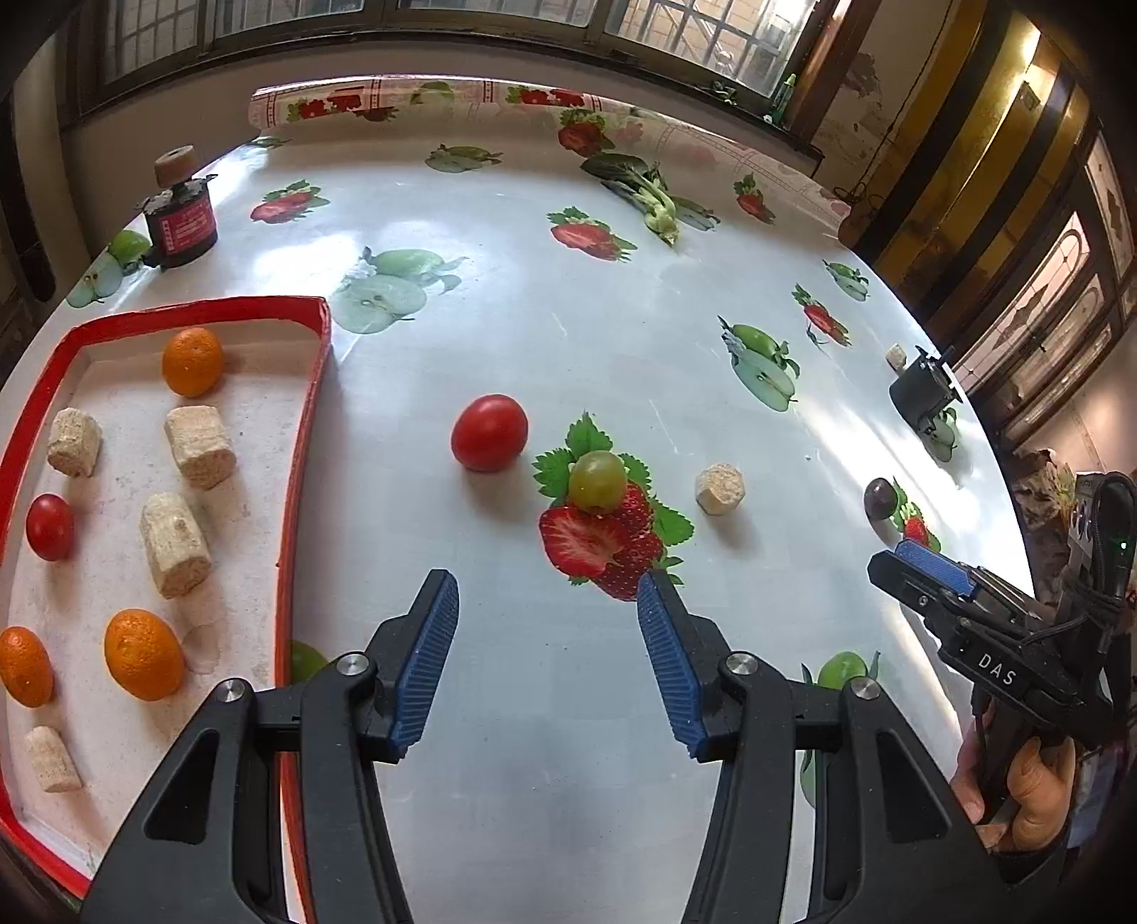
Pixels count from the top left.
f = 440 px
To have a horizontal scan of the image reach the chunk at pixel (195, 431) only after the green fruit at pixel (597, 479), should it begin at the right or left edge? Answer in JSON.
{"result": "right"}
If this camera image were flipped horizontally twice, which side of the chunk would the red tomato at pixel (491, 431) be on: right or left? Answer in JSON.
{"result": "right"}
Within the frame, could more equal-width items be lined up side by side to the left of the red-rimmed tray at pixel (254, 505) than to its right? Answer in JSON.
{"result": "no"}
